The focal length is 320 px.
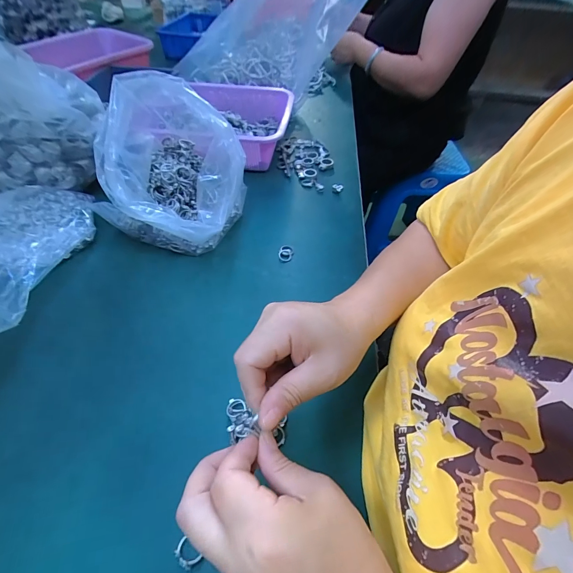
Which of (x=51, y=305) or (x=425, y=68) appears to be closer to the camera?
(x=51, y=305)

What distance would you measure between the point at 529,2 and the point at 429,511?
1.251 metres

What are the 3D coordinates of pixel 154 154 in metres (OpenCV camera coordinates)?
(-0.204, -0.203, 0.493)

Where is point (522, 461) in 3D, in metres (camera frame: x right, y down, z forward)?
(0.108, 0.080, 0.146)

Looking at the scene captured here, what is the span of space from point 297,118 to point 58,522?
30.02 inches

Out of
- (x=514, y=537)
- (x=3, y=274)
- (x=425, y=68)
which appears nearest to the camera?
(x=514, y=537)

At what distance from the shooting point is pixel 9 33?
952mm

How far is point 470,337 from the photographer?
19.9cm

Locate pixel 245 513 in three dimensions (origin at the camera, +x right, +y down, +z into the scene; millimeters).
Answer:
(-20, 113, 159)

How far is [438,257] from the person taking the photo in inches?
11.54

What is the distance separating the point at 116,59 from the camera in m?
0.697

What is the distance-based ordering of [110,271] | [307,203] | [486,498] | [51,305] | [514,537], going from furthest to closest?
[307,203]
[110,271]
[51,305]
[486,498]
[514,537]

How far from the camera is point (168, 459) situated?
30.0 centimetres

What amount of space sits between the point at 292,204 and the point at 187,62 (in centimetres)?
44.1

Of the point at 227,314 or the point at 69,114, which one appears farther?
the point at 69,114

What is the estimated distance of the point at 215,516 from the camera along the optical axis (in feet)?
0.555

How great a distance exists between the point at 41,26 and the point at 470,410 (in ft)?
4.666

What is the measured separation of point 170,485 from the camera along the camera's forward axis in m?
0.285

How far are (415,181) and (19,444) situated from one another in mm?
1105

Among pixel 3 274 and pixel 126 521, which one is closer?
pixel 126 521

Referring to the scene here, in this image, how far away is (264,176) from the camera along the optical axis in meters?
0.602

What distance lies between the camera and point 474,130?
1.866 meters

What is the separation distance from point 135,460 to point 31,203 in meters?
0.414
